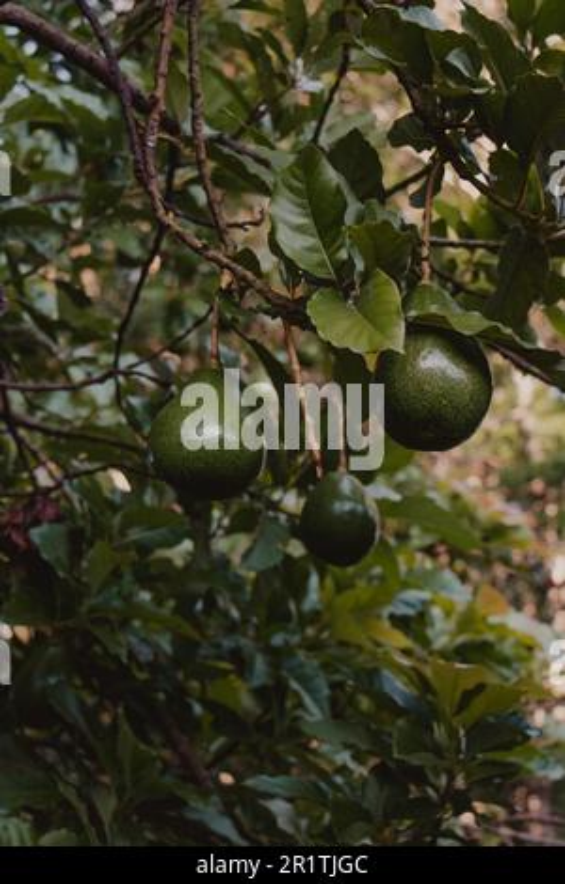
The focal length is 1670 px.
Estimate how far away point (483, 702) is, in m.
1.703
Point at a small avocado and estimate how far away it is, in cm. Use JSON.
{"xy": [339, 520], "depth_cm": 143.0}
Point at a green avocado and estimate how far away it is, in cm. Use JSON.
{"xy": [202, 461], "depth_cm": 128.5}
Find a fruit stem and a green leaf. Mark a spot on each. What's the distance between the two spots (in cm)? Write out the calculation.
Fruit stem: pixel (304, 399), depth ≈ 124.6 cm
Green leaf: pixel (311, 215), depth ≈ 129.2 cm
Difference across the image ≈ 14.4 cm
Depth difference = 129.2 - 124.6 = 4.6 cm
Distance = √(difference across the image² + depth difference²) = √(14.4² + 4.6²) = 15.1 cm
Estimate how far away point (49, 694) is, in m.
1.813
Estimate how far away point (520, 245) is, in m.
1.391
